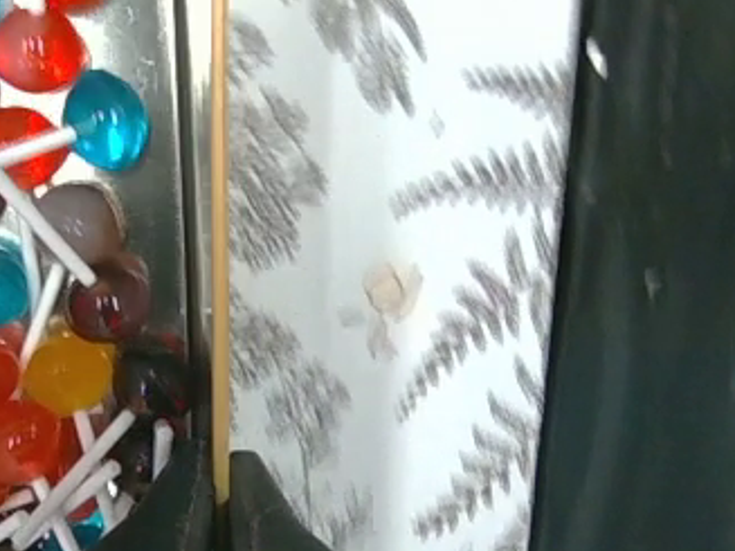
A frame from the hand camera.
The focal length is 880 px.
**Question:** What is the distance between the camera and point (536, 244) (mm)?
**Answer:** 193 millimeters

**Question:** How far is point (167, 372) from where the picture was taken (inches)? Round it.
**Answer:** 6 inches

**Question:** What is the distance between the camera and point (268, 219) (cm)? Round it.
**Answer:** 17 centimeters

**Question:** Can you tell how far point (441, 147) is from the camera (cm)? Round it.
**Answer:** 18 centimeters

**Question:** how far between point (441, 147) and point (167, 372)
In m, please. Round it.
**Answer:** 0.07 meters

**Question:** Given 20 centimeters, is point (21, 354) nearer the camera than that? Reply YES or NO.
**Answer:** YES

